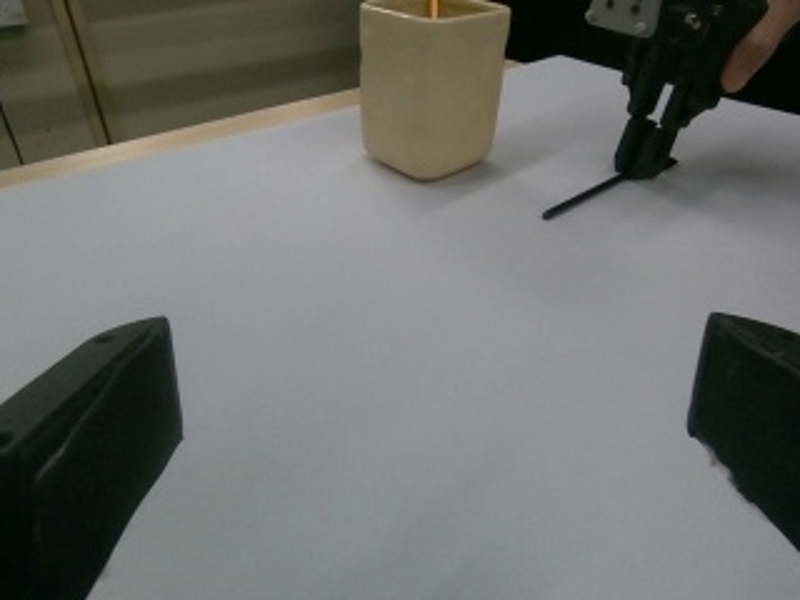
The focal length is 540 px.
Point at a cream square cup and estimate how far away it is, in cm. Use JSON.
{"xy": [433, 58], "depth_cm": 34.1}
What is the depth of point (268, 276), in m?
0.30
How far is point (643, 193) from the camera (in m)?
0.39
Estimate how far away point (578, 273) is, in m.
0.31
